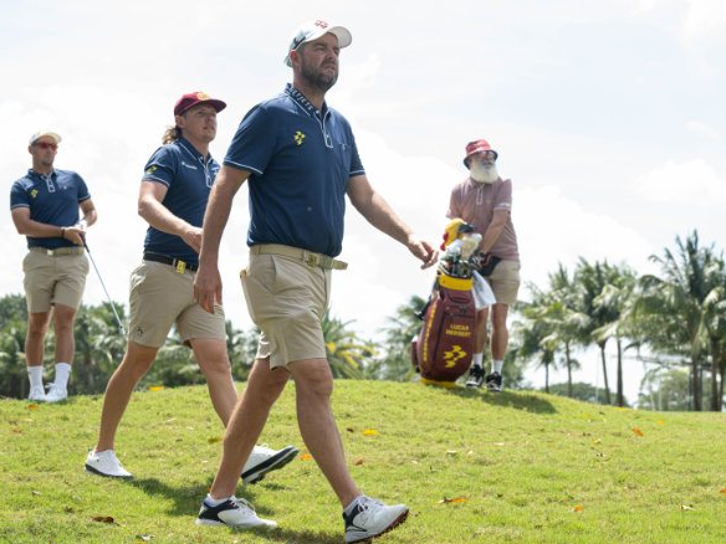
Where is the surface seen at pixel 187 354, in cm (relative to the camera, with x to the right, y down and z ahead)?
(-1240, 583, 6301)

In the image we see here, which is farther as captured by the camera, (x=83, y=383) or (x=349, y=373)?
(x=83, y=383)

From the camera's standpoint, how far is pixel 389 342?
68.0 m

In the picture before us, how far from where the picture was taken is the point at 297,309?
435cm

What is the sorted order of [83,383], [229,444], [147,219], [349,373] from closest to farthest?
[229,444] → [147,219] → [349,373] → [83,383]

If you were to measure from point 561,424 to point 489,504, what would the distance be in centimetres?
371

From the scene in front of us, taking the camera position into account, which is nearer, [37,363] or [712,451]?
[712,451]

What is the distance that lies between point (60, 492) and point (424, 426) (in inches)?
151

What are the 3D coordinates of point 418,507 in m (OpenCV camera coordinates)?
(0.35, 1.47, 5.55)

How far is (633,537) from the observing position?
15.8 feet

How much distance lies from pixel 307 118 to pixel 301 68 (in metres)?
0.28

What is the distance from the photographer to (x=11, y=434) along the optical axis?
7985 millimetres

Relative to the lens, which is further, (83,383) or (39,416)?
(83,383)

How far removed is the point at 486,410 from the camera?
31.3 ft

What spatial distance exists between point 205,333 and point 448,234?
484 cm

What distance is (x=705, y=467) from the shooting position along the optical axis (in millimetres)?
6848

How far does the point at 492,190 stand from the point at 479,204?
8.9 inches

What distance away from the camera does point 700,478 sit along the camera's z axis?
6.34 metres

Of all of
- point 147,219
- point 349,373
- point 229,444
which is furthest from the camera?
point 349,373

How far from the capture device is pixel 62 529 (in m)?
4.55

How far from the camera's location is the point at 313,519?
202 inches

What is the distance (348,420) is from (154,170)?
367cm

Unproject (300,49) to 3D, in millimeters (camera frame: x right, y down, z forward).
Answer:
(-325, -1156, 4620)
